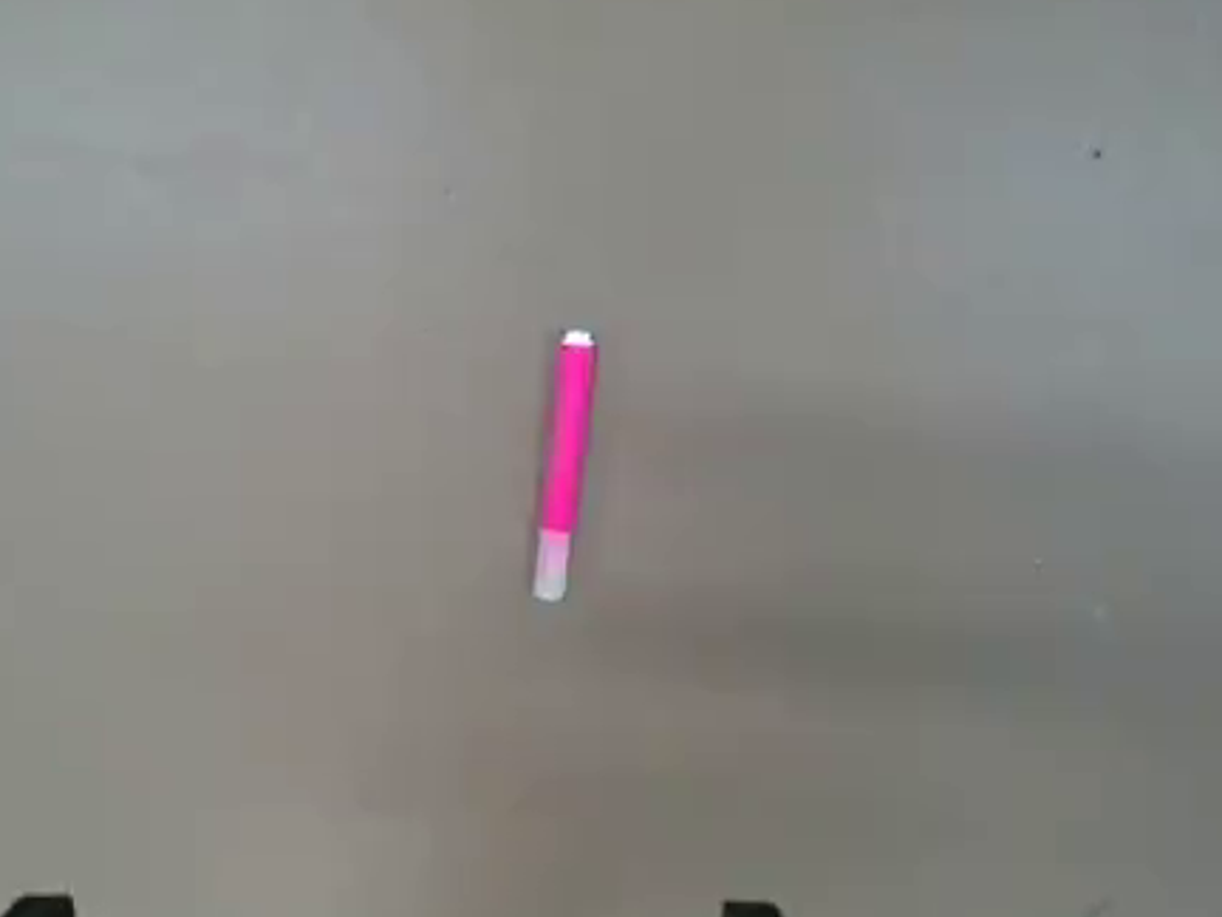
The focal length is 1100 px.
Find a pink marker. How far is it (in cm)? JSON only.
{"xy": [569, 468], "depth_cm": 53.6}
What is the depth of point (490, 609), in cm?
56.7
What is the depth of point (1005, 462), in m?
0.54
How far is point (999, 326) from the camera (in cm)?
52.1
